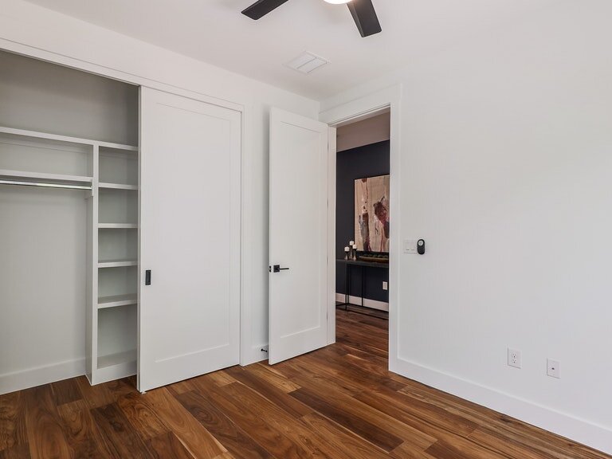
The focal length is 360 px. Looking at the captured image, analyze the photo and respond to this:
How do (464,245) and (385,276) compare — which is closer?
(464,245)

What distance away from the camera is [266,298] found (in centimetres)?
346

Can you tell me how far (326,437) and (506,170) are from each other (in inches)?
82.9

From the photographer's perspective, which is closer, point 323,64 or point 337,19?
point 337,19

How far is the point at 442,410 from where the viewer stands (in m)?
2.54

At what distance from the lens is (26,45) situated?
82.4 inches

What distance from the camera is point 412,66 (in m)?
3.07

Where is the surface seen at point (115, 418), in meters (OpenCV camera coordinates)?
(-1.25, 1.23, 2.24)

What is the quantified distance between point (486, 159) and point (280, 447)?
234 cm

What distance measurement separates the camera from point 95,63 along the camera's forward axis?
2380mm

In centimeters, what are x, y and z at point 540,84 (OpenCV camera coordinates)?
(149, -93, 242)

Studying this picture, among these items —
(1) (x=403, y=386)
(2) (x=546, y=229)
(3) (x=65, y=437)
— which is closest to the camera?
(3) (x=65, y=437)

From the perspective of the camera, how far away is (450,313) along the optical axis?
2.85 metres

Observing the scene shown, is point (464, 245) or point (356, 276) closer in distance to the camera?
point (464, 245)

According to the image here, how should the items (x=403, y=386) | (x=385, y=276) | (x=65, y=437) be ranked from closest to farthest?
(x=65, y=437), (x=403, y=386), (x=385, y=276)

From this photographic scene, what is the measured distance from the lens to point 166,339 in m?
2.75

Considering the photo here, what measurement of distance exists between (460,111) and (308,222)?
163 centimetres

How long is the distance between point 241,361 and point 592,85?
322cm

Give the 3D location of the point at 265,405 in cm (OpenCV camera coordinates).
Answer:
(-29, 124, 251)

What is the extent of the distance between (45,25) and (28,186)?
3.92 ft

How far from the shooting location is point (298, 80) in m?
3.39

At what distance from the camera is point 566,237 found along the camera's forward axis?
232 centimetres

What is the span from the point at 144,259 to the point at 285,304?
1.39m
